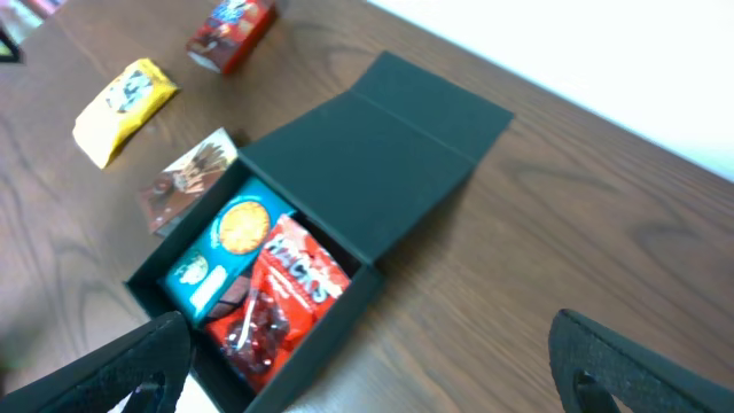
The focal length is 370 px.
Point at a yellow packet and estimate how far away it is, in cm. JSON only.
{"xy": [141, 90], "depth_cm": 57.1}
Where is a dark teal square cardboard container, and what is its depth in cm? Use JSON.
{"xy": [373, 156], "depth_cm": 41.6}
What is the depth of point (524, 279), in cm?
36.9
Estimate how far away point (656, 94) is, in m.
0.361
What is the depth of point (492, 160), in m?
0.421
